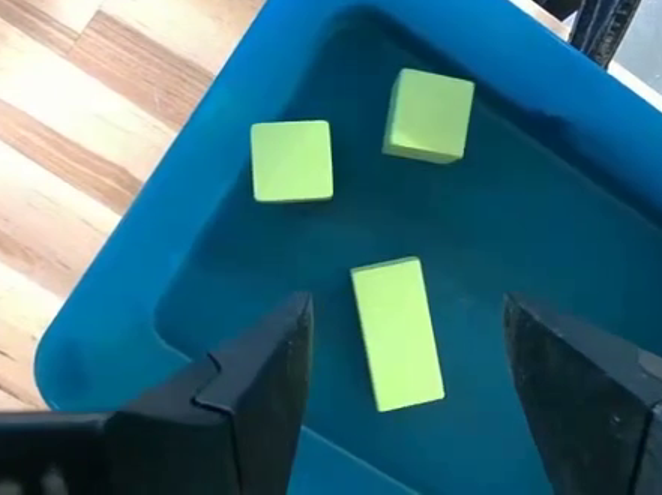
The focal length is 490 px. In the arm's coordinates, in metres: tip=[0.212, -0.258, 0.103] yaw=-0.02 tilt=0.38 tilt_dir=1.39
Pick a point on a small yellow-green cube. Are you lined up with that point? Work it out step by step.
Small yellow-green cube: pixel (291, 171)
Where the gripper would land: (377, 276)
Error right in the picture ≈ -0.034 m
Error up in the picture ≈ 0.041 m
Picture right, in the arm's axes = (cos(yaw), sin(yaw)) = (cos(-0.02), sin(-0.02)) = (1.000, -0.020)
Picture up, in the arm's axes = (-sin(yaw), cos(yaw)) = (0.020, 1.000)
Move = error right · picture right + error up · picture up = -0.034 · (1.000, -0.020) + 0.041 · (0.020, 1.000) = (-0.033, 0.042) m
Target = tip + move = (0.212, -0.258) + (-0.033, 0.042) = (0.179, -0.216) m
Length of the move = √((-0.033)² + 0.042²) = 0.053 m
Lined up (within 0.02 m)? 0.053 ≥ 0.02, so no
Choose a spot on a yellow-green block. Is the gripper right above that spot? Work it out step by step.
Yellow-green block: pixel (389, 282)
Where the gripper would land: (377, 276)
Error right in the picture ≈ 0.005 m
Error up in the picture ≈ -0.002 m
Picture right, in the arm's axes = (cos(yaw), sin(yaw)) = (cos(-0.02), sin(-0.02)) = (1.000, -0.020)
Picture up, in the arm's axes = (-sin(yaw), cos(yaw)) = (0.020, 1.000)
Move = error right · picture right + error up · picture up = 0.005 · (1.000, -0.020) + (-0.002) · (0.020, 1.000) = (0.005, -0.002) m
Target = tip + move = (0.212, -0.258) + (0.005, -0.002) = (0.217, -0.260) m
Length of the move = √(0.005² + (-0.002)²) = 0.005 m
Lined up (within 0.02 m)? 0.005 < 0.02, so yes
